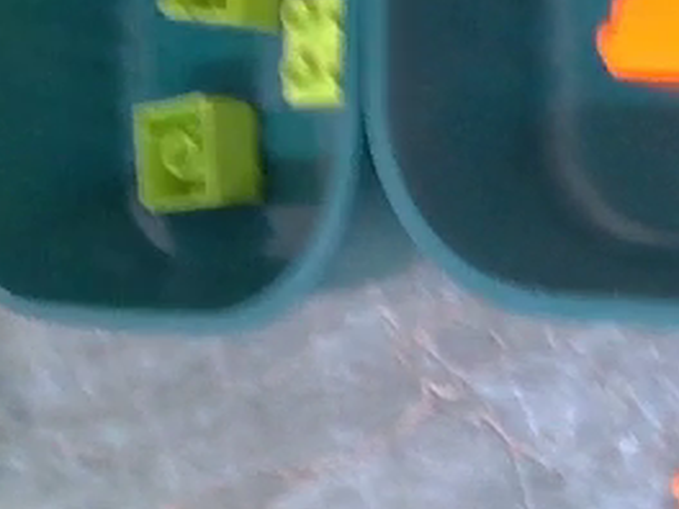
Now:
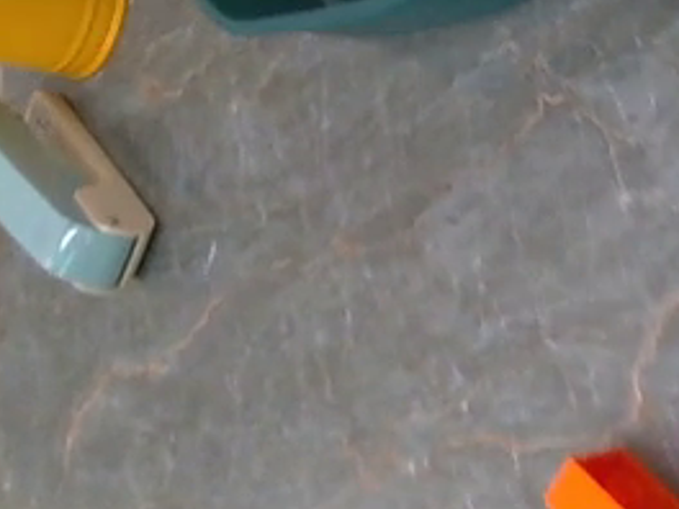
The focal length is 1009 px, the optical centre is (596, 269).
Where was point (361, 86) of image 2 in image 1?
hidden
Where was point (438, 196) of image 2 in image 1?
[297, 482]
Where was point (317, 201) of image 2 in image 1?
[140, 457]
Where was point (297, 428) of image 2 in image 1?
out of view
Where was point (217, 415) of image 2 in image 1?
out of view
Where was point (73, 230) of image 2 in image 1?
out of view
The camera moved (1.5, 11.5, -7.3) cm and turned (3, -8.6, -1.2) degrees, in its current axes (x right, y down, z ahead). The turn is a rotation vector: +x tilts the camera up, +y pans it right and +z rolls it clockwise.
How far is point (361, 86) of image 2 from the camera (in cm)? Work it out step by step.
Match in image 1: hidden, so can't triangulate
Depth by eye ~ 43.7 cm
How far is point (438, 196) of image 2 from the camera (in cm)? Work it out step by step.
Match in image 1: (297, 482)
Lens distortion: small
Without the rotation = (297, 482) rotated by (-3, 8.6, 1.2) degrees = (449, 525)
Disparity in y = 525 - 196 = 329 px
Pixels from centre = 525 - 269 = 256 px
Depth = (focal length * move down - pixels from centre * move ahead) / disparity = (1009 * 11.5 - 256 * (-7.3)) / 329 = (11603.5 - (-1868.8)) / 329 = 13472.3 / 329 = 40.9 cm
